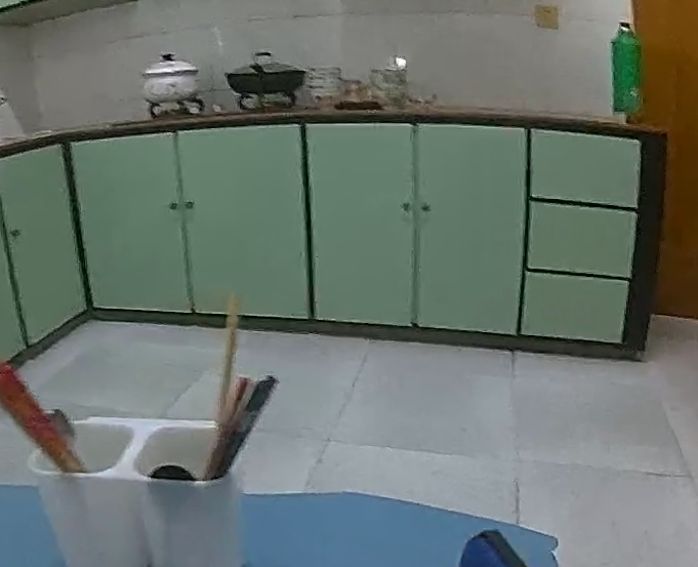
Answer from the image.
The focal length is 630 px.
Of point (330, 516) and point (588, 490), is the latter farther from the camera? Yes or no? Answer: yes
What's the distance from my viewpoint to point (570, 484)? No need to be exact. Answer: 1.4 m
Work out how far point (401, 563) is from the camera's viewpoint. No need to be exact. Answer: 0.5 m
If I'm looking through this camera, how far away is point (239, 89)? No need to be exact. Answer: 2.3 m
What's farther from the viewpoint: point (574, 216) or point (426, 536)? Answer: point (574, 216)
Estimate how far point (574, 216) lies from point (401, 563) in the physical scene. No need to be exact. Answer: 1.7 m
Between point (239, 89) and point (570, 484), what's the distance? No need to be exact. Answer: 1.7 m
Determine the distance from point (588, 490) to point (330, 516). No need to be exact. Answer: 1.1 m
